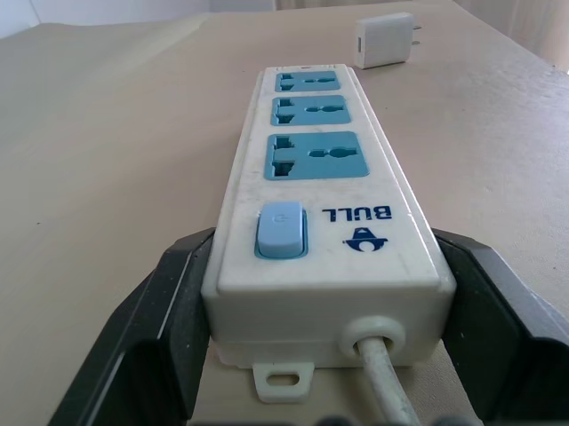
farther of the surface at (554, 80) and the surface at (372, 288): surface at (554, 80)
range to the surface at (320, 390) (m): 0.096
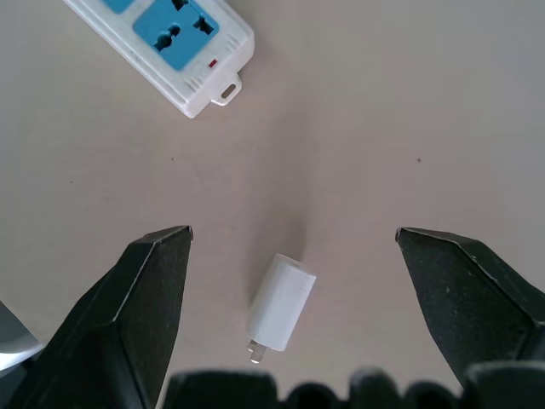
farther of the surface at (282, 291) and the surface at (468, 275): surface at (282, 291)
range to the surface at (450, 294) (m): 0.077
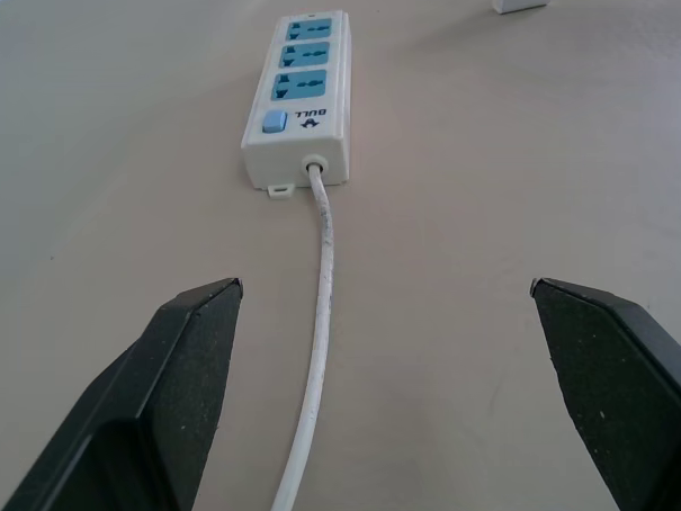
farther of the surface at (510, 106) and the surface at (358, 204): surface at (510, 106)
range to the surface at (550, 55) (m): 0.334
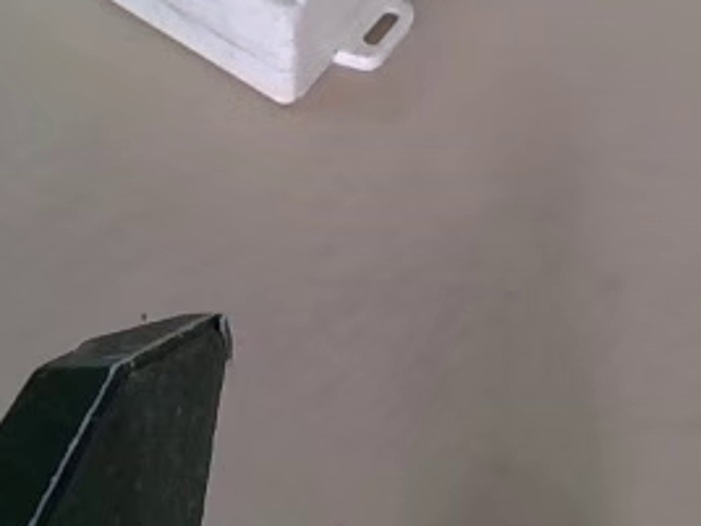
farther of the surface at (555, 383) and the surface at (45, 422): surface at (555, 383)
range to the surface at (417, 294) (m): 0.216
